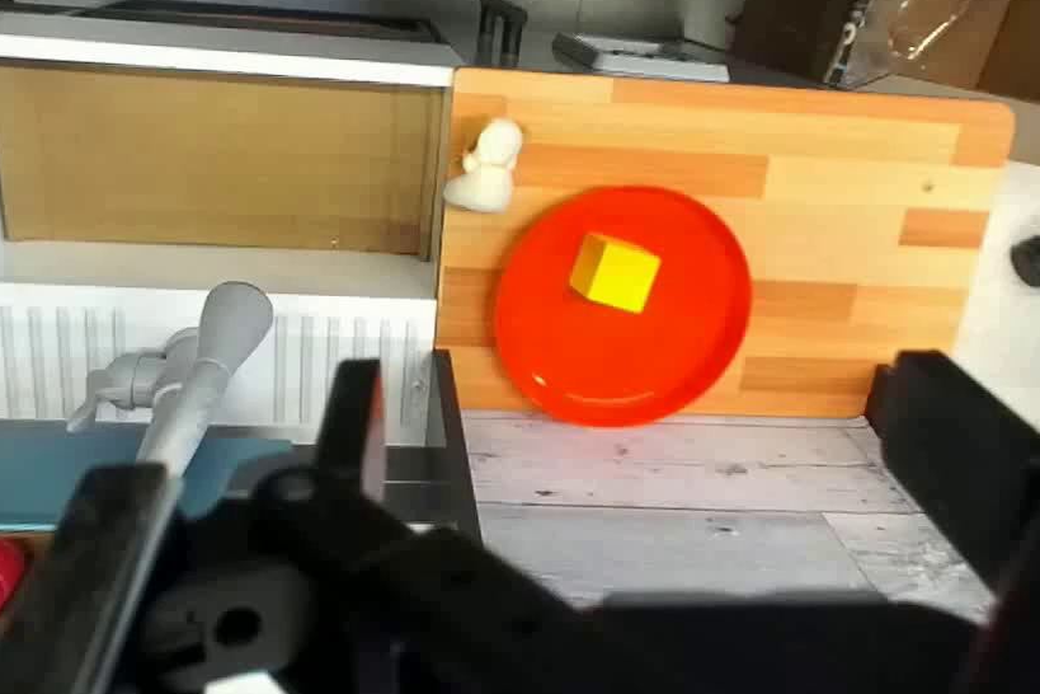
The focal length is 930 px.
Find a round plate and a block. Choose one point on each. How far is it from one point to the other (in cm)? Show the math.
Round plate: pixel (575, 355), depth ≈ 69.8 cm
Block: pixel (615, 275), depth ≈ 65.5 cm
Gap in the image plane ≈ 6.4 cm
Depth gap = 69.8 − 65.5 = 4.3 cm
Total distance = √(gap in the image plane² + depth gap²) = √(6.4² + 4.3²) = 7.7 cm
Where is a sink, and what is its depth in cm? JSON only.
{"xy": [215, 158], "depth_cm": 71.0}
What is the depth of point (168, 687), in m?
0.11
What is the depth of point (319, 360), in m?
0.68
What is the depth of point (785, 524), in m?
0.64
